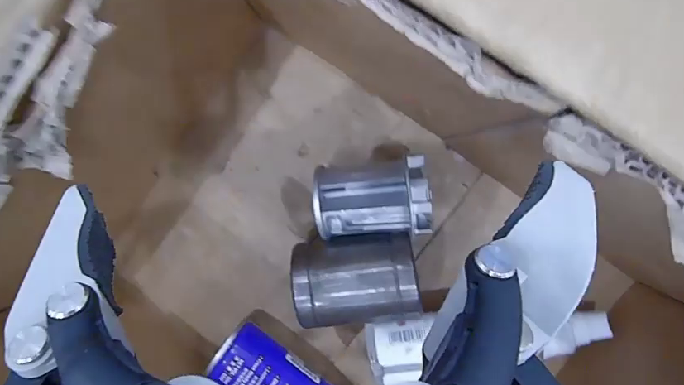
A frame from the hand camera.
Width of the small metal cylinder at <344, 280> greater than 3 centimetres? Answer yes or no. yes
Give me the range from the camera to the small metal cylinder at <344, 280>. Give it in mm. Somewhere near 220 millimetres.
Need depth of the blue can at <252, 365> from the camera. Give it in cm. I'd estimate 22.9 centimetres.
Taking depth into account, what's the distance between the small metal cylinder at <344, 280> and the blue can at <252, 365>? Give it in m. Best guess: 0.073 metres.
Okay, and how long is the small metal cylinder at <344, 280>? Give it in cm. About 6.9 centimetres.
